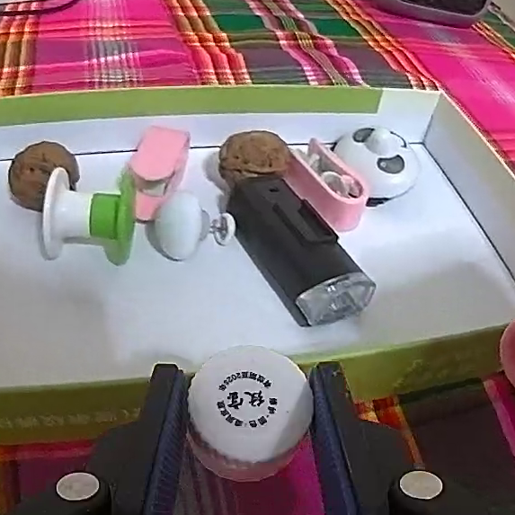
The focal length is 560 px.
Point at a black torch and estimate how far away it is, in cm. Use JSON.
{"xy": [300, 250], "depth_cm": 19.9}
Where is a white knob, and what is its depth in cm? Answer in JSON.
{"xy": [174, 227], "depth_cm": 20.3}
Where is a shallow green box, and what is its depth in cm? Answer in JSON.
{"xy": [66, 411], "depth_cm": 14.1}
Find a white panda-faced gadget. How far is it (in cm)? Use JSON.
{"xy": [381, 160], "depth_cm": 24.8}
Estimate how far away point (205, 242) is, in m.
0.224
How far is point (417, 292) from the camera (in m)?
0.220
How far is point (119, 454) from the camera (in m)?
0.089
